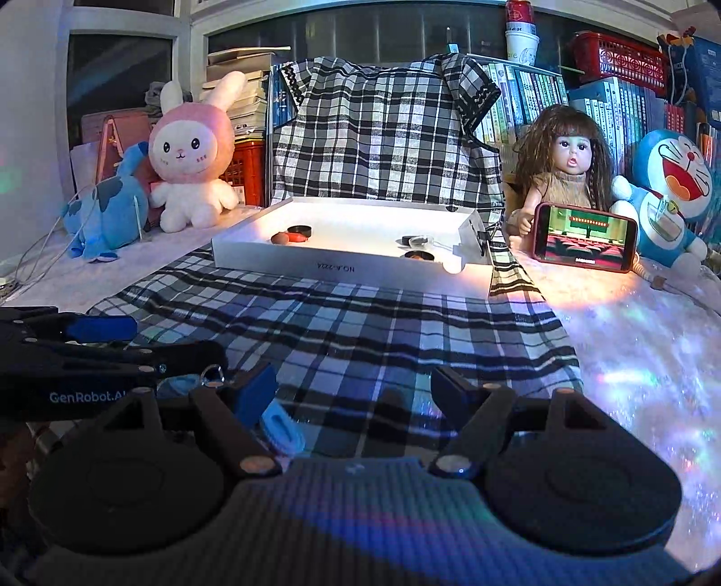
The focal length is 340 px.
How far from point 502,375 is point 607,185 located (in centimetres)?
39.9

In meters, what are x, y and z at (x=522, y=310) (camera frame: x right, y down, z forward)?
(0.149, 0.021, 0.277)

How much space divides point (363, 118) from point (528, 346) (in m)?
0.457

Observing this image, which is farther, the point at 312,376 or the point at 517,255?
the point at 517,255

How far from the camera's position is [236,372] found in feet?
0.691

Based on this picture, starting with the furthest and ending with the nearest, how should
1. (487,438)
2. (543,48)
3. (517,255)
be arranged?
(543,48) > (517,255) > (487,438)

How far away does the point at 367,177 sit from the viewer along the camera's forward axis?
527 mm

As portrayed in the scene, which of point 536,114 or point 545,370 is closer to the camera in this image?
point 545,370

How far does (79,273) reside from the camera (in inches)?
14.58

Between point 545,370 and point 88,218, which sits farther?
point 88,218

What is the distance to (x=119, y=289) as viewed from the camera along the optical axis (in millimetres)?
327

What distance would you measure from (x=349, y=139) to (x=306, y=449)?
49.1 centimetres

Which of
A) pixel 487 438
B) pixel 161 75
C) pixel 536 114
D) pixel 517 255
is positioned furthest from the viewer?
pixel 161 75

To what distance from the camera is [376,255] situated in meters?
0.308

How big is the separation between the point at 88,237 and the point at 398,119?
557 mm

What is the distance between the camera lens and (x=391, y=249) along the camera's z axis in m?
0.412

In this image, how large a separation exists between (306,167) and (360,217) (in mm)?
137

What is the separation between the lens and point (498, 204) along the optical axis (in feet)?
1.629

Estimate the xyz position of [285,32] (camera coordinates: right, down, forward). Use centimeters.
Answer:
(-20.9, -73.9, 75.2)

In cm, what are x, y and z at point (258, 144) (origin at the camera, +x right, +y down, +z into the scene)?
(-19.2, -27.7, 59.3)

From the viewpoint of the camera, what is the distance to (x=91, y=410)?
97 millimetres

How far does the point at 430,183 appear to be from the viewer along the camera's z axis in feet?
1.694

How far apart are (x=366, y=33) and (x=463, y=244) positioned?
695 millimetres
